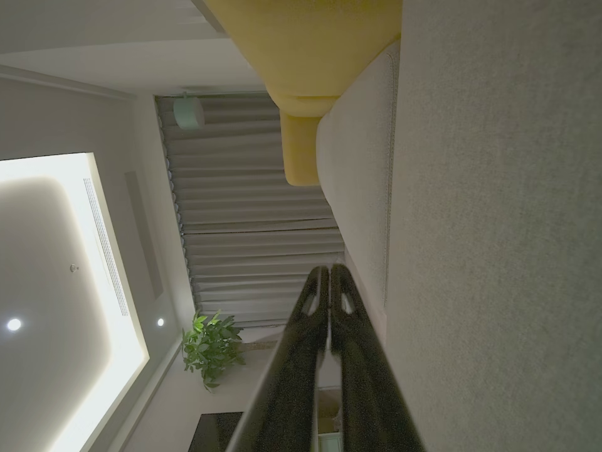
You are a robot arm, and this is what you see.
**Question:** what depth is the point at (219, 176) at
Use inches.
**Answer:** 149 in.

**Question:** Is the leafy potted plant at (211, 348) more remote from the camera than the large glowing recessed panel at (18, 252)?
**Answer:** Yes.

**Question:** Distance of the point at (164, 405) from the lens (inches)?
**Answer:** 122 in.

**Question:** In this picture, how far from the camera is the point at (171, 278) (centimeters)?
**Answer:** 407 cm.

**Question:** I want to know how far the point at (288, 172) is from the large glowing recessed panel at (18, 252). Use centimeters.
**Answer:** 204 cm.

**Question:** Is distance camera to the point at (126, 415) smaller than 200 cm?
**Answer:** No.

